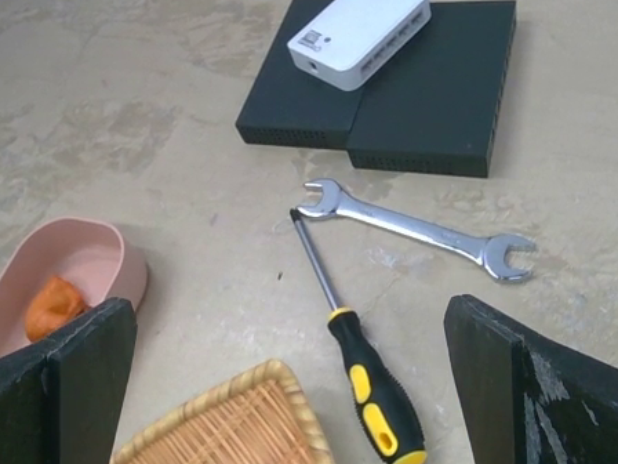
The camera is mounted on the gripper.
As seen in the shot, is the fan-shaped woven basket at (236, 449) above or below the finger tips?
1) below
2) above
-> 1) below
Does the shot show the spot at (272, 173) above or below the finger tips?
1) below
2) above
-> 2) above
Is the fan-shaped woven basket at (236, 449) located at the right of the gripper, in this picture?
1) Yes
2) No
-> 2) No
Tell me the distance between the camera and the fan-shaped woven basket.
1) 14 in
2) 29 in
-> 1) 14 in
